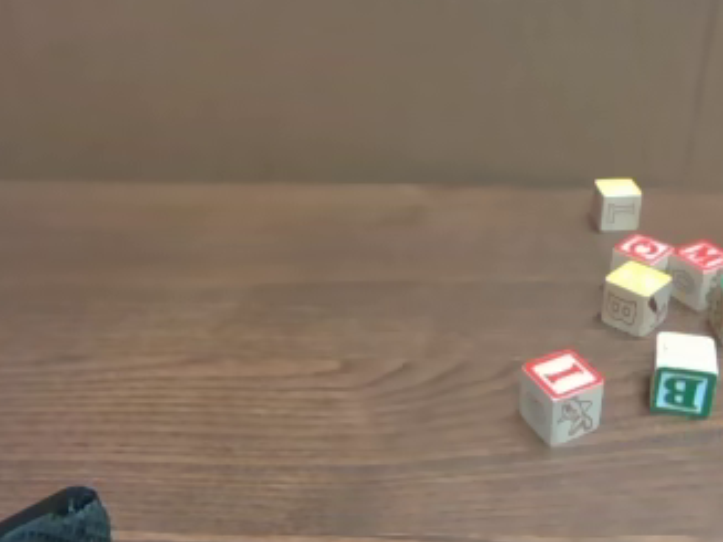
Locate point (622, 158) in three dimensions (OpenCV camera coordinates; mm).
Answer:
(221, -96, 584)

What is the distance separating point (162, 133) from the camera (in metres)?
0.66

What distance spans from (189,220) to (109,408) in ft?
0.72

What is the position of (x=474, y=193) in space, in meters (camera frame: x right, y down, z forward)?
(0.095, -0.064, 0.593)

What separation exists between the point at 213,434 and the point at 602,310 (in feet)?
0.75

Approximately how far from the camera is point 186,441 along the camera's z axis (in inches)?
14.35

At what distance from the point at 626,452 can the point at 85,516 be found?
0.29m

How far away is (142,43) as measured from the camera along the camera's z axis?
626mm

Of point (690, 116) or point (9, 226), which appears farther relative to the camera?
point (9, 226)

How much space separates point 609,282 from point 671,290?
0.189 feet

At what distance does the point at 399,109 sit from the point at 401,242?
0.450 feet

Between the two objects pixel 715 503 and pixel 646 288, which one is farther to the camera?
pixel 646 288

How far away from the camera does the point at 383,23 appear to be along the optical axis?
574 millimetres

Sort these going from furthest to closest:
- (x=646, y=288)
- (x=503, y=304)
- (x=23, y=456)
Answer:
(x=503, y=304) → (x=646, y=288) → (x=23, y=456)

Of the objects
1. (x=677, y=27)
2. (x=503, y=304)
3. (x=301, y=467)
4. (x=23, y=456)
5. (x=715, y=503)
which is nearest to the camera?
(x=715, y=503)

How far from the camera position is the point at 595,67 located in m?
0.55

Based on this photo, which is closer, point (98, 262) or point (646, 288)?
point (646, 288)

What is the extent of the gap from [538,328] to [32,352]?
292 mm

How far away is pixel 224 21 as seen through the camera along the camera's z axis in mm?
602

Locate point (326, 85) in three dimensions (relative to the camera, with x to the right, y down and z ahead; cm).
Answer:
(-2.7, -15.4, 60.9)

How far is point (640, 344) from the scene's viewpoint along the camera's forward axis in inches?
15.68

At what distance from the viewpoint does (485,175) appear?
618 mm

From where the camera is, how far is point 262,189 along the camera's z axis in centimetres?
62.9
